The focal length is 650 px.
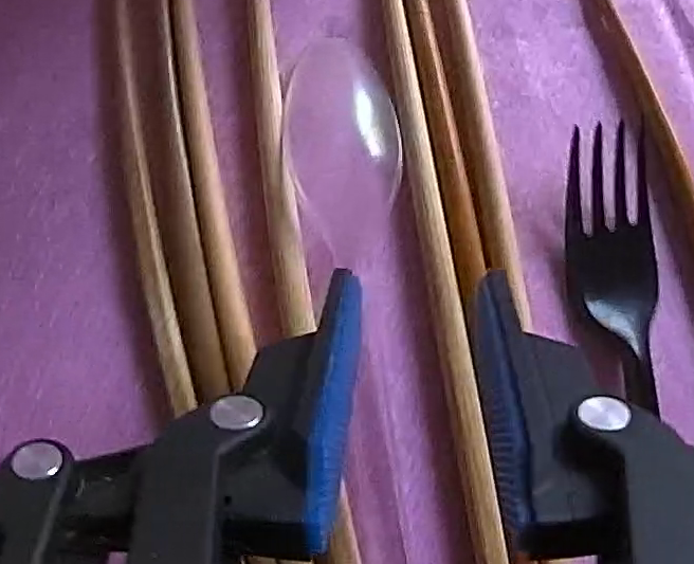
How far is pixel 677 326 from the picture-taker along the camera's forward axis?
0.521ft

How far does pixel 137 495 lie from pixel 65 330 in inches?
3.30

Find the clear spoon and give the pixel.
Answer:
(342,123)

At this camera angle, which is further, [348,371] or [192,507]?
[348,371]

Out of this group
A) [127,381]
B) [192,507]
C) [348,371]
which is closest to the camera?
[192,507]

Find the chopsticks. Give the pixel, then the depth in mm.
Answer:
(201, 169), 150 mm

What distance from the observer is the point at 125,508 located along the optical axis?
0.250 ft

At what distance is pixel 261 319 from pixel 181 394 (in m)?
0.026

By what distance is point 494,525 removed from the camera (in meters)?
0.152

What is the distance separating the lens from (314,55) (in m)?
0.154

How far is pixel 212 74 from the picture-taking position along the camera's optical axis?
15.3 centimetres

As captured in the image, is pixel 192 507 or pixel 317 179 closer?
pixel 192 507

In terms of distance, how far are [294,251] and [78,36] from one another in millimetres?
80

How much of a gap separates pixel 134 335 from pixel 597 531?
114 mm

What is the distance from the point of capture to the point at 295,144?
0.504 feet

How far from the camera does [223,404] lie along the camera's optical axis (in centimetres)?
8.7

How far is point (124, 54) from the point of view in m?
0.151

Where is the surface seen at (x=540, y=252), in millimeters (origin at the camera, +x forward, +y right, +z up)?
(157, 48, 6)

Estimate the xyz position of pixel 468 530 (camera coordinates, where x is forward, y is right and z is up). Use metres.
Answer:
(0.154, 0.028, -0.064)
